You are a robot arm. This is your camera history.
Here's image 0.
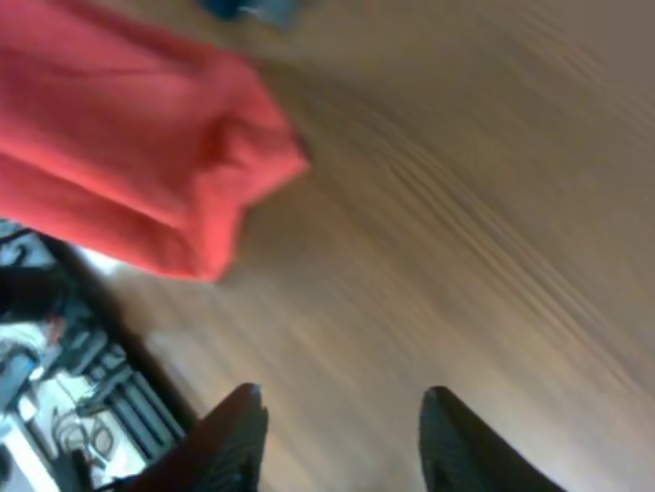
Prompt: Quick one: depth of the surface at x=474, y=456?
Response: It's about 2.5 in away.

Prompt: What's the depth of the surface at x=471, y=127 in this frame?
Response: 15.7 in.

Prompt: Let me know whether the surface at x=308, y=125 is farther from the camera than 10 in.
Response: Yes

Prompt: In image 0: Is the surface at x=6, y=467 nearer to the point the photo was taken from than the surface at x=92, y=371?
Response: No

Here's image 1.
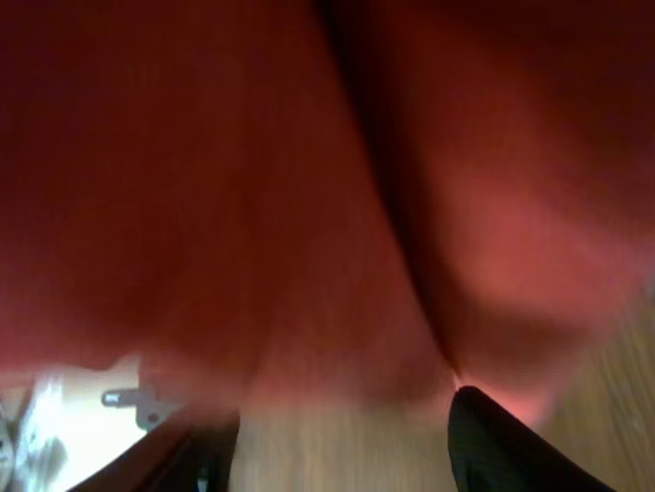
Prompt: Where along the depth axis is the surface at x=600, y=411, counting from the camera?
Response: I'd estimate 12.9 in.

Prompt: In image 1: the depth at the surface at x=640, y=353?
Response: 13.2 in from the camera.

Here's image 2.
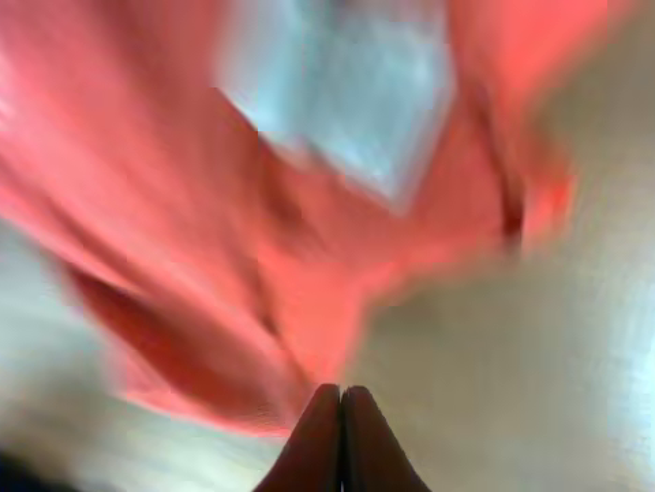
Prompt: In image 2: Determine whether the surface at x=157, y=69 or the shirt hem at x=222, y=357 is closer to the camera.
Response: the surface at x=157, y=69

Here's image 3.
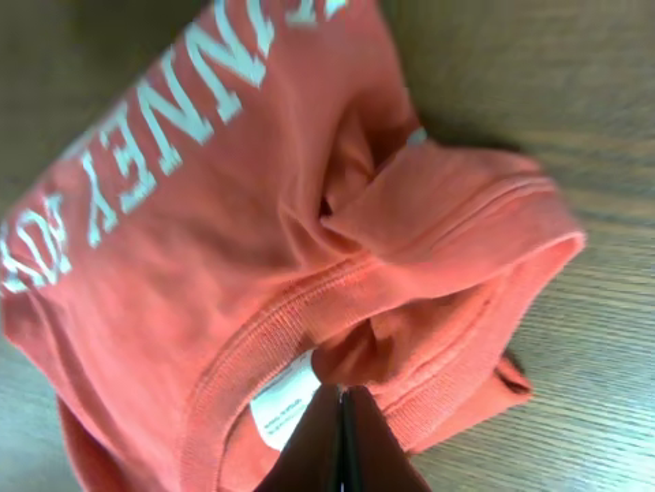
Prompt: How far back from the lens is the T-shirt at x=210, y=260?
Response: Maybe 6.7 in.

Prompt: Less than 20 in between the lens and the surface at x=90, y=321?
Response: Yes

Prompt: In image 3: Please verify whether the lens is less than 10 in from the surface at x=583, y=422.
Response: Yes

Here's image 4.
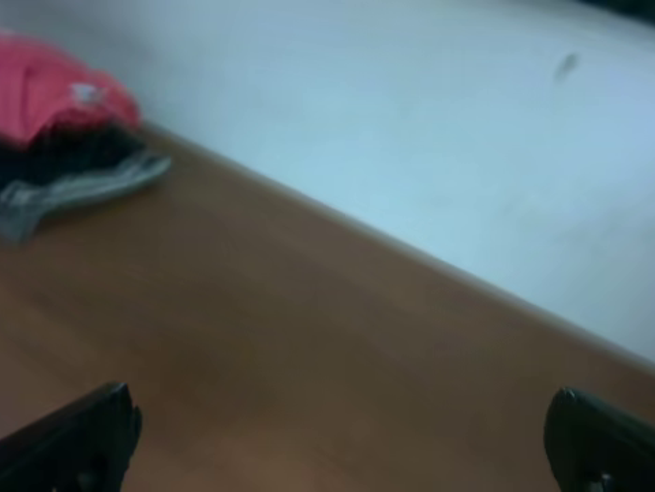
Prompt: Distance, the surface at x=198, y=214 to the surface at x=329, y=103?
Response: The distance is about 10.2 in.

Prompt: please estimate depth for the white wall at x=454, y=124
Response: Estimated at 24.3 in.

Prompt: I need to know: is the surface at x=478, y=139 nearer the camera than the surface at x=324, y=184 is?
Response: Yes

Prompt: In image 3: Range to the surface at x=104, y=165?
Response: Roughly 8.1 in from the viewpoint.

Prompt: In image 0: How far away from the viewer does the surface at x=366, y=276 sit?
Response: Estimated at 16.5 in.

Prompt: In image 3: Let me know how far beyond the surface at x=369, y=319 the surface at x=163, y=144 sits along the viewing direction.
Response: That's about 1.5 in.

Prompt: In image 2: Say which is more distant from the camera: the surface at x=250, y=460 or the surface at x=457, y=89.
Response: The surface at x=250, y=460, it's more distant.

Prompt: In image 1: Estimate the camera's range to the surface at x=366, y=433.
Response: The camera is 14.3 in from the surface at x=366, y=433.

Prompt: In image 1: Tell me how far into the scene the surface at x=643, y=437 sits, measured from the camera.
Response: It's roughly 12.5 in from the lens.

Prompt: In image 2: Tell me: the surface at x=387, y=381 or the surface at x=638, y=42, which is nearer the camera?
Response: The closer one is the surface at x=638, y=42.

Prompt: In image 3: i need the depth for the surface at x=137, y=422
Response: About 8.2 in.

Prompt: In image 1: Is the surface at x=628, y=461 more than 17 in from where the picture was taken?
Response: No

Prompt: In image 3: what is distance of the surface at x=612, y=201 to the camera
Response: I'd estimate 5.6 in.

